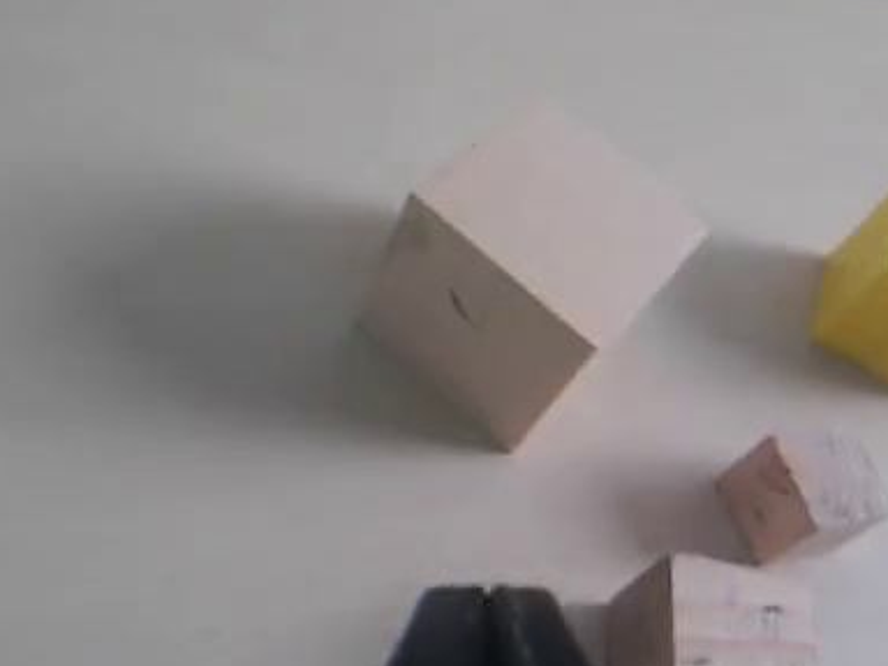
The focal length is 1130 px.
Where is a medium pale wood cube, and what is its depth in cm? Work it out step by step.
Location: (528, 253)
Opposite edges: (422, 371), (614, 151)
Apparent size = sqrt((614 - 422)^2 + (371 - 151)^2) = 292 px
Actual size: about 10.5 cm
Depth = focal length * actual size / apparent size = 1130 * 10.5 / 292 = 40.6 cm
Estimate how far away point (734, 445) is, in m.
0.46
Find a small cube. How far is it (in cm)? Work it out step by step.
Location: (801, 491)
Opposite edges: (738, 523), (869, 458)
Apparent size = sqrt((869 - 738)^2 + (523 - 458)^2) = 146 px
Actual size: about 5.4 cm
Depth = focal length * actual size / apparent size = 1130 * 5.4 / 146 = 41.8 cm
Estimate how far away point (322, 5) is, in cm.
51.8
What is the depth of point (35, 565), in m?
0.34
